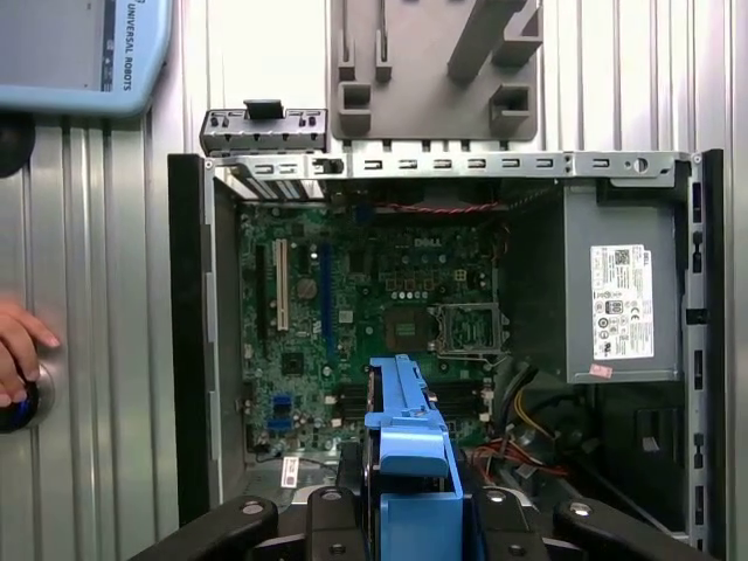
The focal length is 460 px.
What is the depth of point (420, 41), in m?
0.46
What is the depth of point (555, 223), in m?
0.33
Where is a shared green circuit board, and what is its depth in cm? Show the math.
Location: (375, 289)
Opposite edges: (244, 330), (502, 323)
Size in the image = sqrt((502 - 244)^2 + (330 - 323)^2) = 258 px
Real size: about 24.4 cm
Depth = focal length * real size / size in the image = 460 * 24.4 / 258 = 43.5 cm
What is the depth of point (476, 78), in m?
0.46
